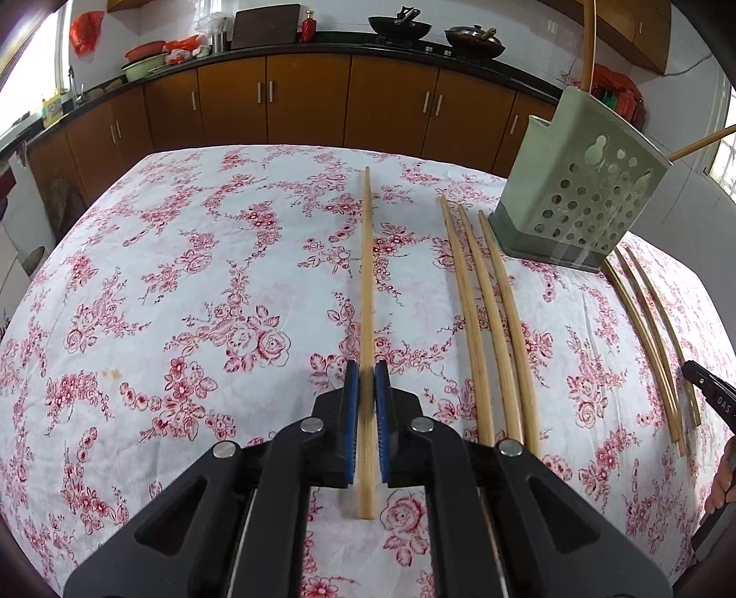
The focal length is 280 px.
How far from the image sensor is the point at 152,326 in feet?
0.420

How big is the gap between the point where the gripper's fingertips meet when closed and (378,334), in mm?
24

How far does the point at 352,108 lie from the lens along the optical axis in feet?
3.506

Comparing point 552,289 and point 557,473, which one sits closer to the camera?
point 557,473

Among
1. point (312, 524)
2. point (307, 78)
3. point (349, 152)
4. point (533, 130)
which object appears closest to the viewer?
point (312, 524)

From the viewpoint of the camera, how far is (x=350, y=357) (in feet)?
0.448

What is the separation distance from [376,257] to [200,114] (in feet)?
4.941

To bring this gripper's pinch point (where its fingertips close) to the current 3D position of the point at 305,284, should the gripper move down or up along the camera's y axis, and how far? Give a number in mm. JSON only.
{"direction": "up", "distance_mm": 43}

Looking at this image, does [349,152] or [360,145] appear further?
[360,145]

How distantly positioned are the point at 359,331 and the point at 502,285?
10.4 cm

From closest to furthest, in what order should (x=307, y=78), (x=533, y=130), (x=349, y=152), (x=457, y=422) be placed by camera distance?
(x=457, y=422)
(x=533, y=130)
(x=349, y=152)
(x=307, y=78)

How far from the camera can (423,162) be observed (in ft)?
0.941

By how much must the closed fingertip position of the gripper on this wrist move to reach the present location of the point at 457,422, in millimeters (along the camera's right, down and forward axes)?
(43, 23, -11)

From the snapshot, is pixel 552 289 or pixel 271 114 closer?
pixel 552 289

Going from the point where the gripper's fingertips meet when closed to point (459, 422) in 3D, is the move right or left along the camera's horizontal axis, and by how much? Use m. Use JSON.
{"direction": "right", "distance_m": 0.044}

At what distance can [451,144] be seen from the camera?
46.31 inches

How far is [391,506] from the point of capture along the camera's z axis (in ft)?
0.305

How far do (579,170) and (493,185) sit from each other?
15.1 centimetres

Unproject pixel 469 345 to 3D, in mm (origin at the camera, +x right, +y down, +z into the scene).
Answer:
(56, 25, 148)

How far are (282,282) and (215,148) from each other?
0.836 feet

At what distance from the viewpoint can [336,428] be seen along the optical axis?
80 mm

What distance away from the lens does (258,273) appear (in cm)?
16.3

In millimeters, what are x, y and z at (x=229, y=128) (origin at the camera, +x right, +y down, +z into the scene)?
(-692, -854, 1114)

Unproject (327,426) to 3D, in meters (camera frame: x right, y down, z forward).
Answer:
(-0.012, 0.039, 0.080)

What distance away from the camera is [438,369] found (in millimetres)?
137

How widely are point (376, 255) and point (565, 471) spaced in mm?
176

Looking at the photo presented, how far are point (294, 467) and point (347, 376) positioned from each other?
0.169 feet
